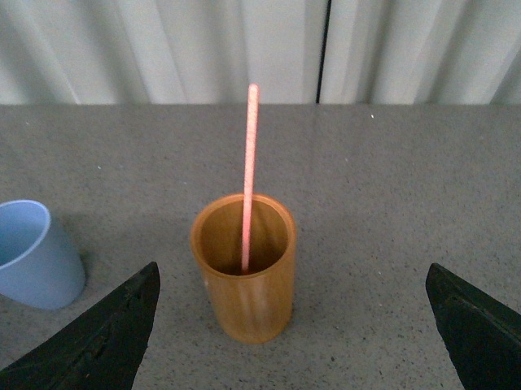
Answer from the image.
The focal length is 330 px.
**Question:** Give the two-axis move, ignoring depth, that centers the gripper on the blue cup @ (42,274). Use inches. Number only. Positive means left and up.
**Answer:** [7.7, -4.9]

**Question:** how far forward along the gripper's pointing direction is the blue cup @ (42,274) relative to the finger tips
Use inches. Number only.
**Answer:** 5.1

